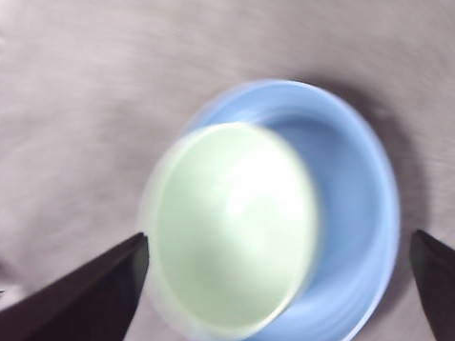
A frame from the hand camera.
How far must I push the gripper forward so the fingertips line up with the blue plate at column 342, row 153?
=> Approximately 15.7 centimetres.
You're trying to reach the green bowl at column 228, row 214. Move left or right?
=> The answer is left.
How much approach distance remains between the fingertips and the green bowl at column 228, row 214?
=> About 18.1 centimetres along the axis.
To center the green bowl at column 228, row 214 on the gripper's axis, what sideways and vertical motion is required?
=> The alignment correction needed for the green bowl at column 228, row 214 in the gripper's frame is 4.0 centimetres left and 9.8 centimetres down.
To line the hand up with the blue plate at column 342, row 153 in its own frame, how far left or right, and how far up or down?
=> Move the gripper 4.1 centimetres right and 3.7 centimetres down.
